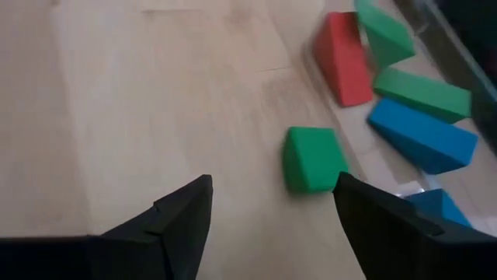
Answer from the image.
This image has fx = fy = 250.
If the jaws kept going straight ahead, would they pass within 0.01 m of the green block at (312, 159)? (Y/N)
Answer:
N.
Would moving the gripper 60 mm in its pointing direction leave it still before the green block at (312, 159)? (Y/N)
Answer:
N.
